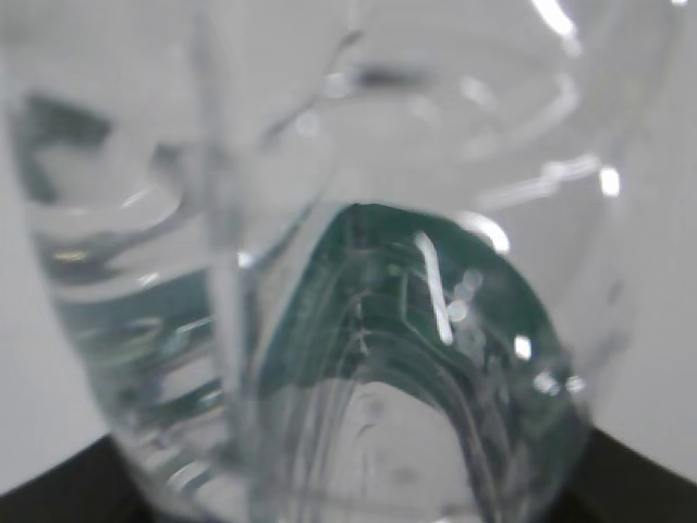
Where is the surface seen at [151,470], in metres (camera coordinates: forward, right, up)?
(0.072, -0.027, -0.031)

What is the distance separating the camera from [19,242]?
11.38 inches

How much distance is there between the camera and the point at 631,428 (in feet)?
0.926

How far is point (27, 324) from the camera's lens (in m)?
0.300

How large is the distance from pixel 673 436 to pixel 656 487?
256 mm

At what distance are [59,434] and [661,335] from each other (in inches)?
13.88

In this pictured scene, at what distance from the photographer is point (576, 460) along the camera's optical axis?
7.2cm

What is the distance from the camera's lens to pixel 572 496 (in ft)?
0.209

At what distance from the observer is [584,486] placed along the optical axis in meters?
0.065

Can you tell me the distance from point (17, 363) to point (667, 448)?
1.137 feet

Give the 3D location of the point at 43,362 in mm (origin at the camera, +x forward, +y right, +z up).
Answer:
(315, -180, -70)

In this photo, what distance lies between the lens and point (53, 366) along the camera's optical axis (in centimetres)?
32.5

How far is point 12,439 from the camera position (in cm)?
29.2

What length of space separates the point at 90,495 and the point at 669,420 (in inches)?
11.61

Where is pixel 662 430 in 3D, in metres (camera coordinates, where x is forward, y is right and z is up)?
(0.278, 0.161, -0.097)

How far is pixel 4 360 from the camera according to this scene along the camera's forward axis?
285 mm

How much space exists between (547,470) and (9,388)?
0.999 ft
